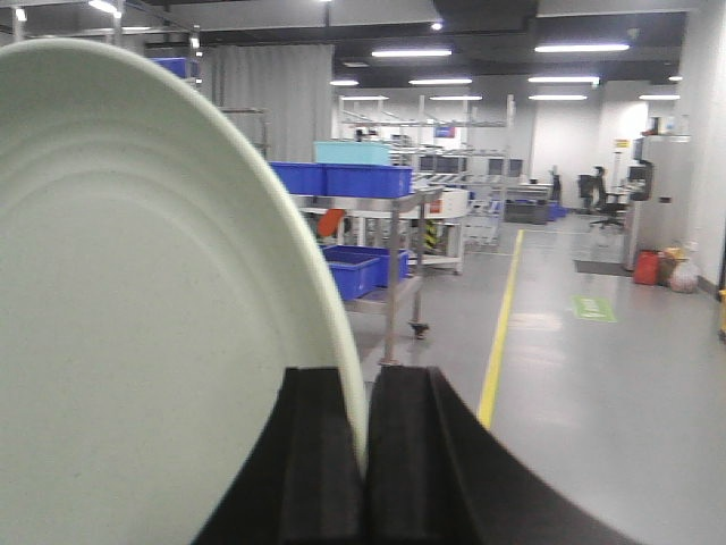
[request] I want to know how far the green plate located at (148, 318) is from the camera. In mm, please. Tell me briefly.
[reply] Depth: 159 mm.
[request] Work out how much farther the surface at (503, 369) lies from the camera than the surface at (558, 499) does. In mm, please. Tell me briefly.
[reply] The surface at (503, 369) sits 2943 mm further back.
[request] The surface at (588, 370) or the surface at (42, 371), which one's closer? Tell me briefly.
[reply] That's the surface at (42, 371).
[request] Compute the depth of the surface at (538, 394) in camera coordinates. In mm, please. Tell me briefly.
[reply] It's about 2699 mm away.
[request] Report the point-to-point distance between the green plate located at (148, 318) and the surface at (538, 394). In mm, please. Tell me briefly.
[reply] Roughly 2775 mm.
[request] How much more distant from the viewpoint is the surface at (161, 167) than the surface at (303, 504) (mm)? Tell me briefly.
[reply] It's 75 mm deeper.
